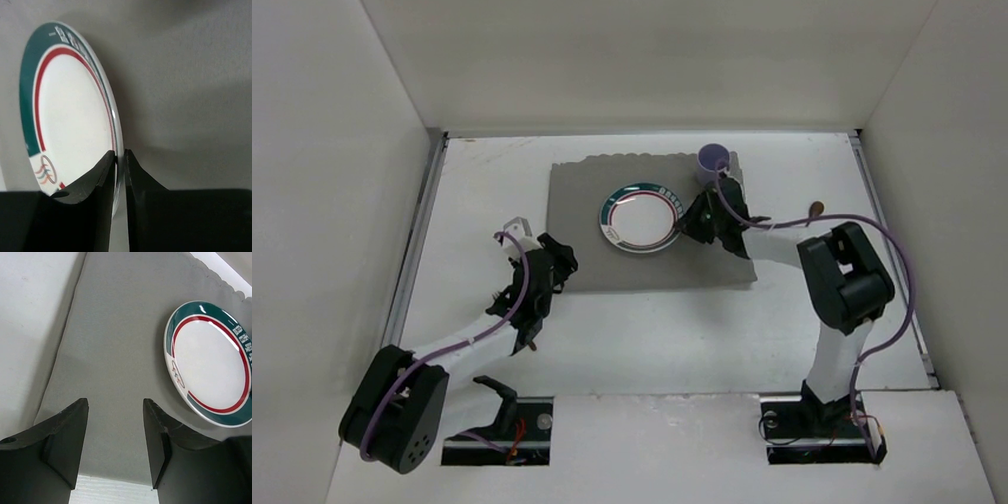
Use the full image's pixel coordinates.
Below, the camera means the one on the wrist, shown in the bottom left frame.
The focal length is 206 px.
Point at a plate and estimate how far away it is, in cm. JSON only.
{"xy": [214, 362], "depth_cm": 33.8}
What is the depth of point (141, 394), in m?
0.258
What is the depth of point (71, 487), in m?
0.105
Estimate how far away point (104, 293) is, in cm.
26.0
